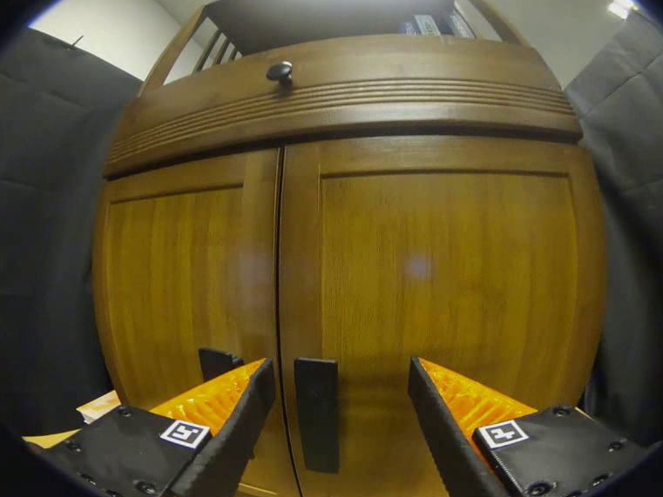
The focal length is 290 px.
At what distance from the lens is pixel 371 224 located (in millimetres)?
198

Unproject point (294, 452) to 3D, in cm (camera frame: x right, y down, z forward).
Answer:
(-3.8, 22.1, 20.0)

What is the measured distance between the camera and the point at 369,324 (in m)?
0.193

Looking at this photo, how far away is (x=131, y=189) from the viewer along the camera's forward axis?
0.838 ft

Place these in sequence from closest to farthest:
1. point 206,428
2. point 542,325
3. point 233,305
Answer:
point 206,428, point 542,325, point 233,305

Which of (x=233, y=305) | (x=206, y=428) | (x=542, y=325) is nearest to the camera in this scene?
(x=206, y=428)

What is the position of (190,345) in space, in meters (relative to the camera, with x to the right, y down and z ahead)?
(-0.134, 0.105, 0.227)

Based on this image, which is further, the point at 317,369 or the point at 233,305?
the point at 233,305

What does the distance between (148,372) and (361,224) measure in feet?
0.971

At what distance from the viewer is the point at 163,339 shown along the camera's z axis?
0.235m

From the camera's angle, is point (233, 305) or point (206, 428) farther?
point (233, 305)

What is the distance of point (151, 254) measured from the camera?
0.242m

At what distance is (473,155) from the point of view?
0.184m

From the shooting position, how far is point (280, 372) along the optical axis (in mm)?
207

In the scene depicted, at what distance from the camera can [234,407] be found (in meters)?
0.096

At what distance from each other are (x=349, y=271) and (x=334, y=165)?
0.303 ft

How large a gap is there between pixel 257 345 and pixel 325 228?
122 millimetres

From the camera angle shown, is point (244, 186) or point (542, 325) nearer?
point (542, 325)

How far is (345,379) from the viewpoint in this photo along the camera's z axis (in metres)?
0.193

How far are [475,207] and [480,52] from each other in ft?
0.676

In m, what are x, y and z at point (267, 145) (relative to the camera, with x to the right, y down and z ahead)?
(-0.058, -0.103, 0.228)

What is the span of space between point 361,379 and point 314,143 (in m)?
0.215

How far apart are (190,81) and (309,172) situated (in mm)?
243
